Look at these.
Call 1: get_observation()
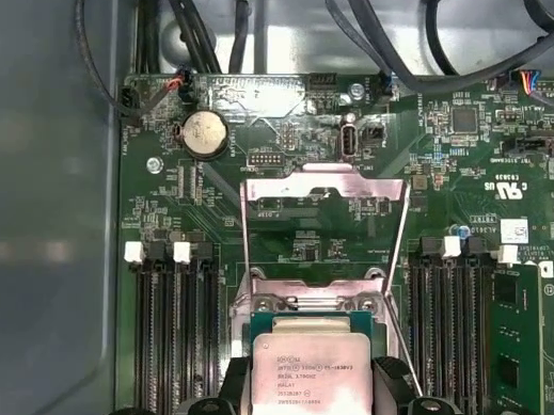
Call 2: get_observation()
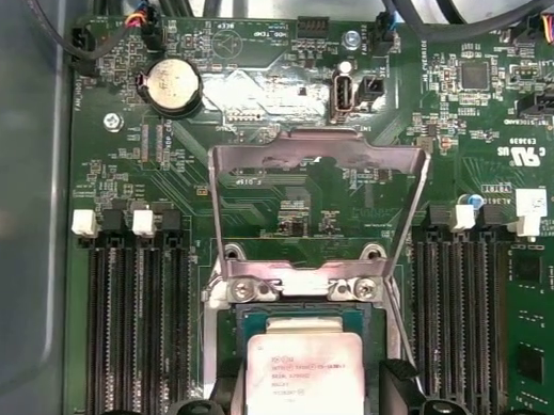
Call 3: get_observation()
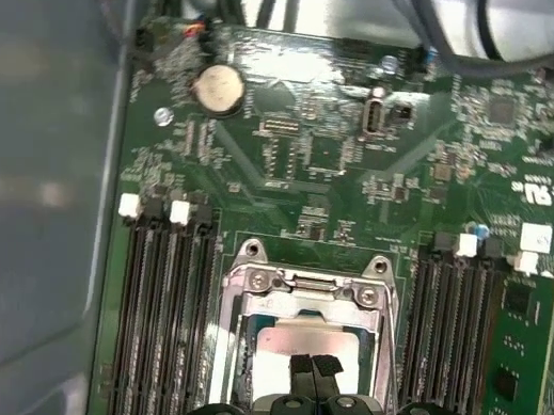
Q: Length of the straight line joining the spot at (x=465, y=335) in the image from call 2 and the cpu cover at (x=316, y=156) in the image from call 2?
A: 9.1 cm
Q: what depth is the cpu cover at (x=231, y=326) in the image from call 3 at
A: 18.2 cm
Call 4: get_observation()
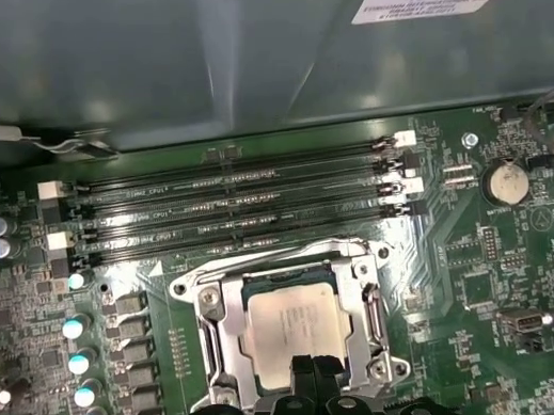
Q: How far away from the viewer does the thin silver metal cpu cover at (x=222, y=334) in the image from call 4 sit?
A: 18.4 cm
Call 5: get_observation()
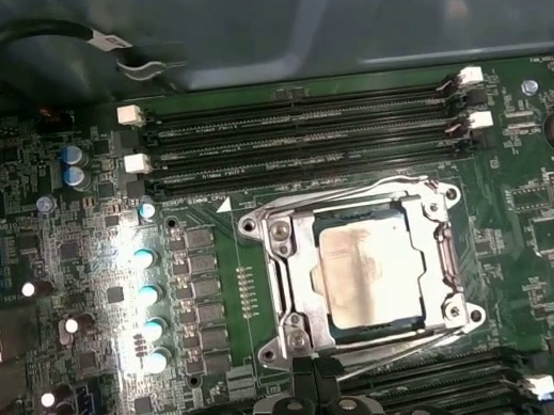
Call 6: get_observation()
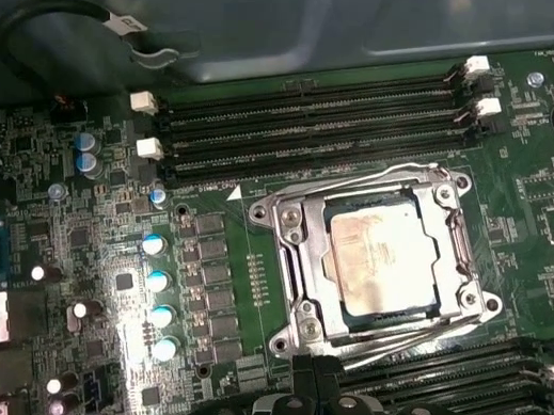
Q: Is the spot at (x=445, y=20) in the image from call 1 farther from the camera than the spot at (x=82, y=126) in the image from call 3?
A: Yes
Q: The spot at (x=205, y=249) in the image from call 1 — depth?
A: 17.8 cm
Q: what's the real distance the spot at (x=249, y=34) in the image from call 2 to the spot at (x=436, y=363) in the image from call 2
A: 15.0 cm
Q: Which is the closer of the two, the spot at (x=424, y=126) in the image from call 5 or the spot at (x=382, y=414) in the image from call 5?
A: The spot at (x=382, y=414) in the image from call 5
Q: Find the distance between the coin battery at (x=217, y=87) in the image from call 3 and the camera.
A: 18.0 cm
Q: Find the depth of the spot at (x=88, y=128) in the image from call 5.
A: 18.4 cm
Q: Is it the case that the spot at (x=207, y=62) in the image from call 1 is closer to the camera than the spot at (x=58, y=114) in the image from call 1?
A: No
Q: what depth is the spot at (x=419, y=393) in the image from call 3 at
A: 18.0 cm
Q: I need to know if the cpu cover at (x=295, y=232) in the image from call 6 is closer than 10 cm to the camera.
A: No
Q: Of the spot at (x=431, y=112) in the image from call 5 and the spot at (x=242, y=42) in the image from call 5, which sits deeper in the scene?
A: The spot at (x=431, y=112) in the image from call 5
